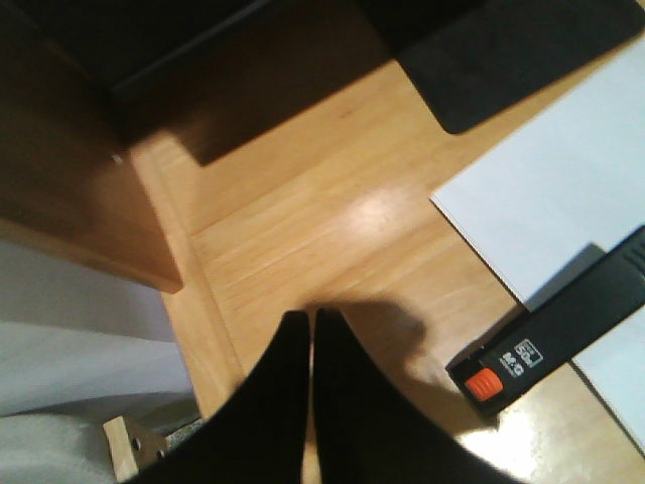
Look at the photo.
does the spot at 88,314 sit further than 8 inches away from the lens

Yes

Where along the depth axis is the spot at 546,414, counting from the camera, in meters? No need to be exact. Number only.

0.33

